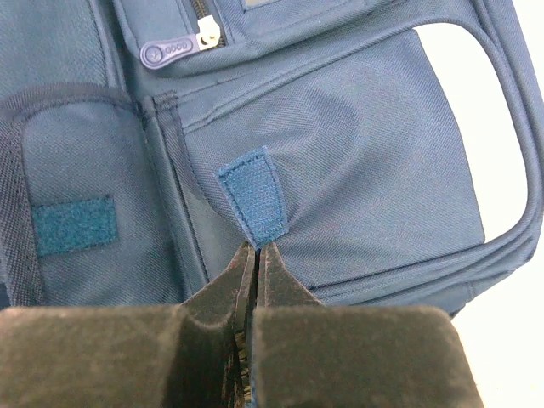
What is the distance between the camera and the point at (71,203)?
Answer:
15.0 cm
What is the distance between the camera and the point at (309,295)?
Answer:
8.8 cm
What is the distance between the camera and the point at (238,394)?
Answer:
7.3 cm
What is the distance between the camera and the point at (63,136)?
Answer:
15.5 cm
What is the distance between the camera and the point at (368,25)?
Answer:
18.5 cm
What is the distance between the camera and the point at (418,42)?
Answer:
18.2 cm
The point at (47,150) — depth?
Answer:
14.9 cm
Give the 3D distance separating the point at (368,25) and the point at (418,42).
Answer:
2.9 cm
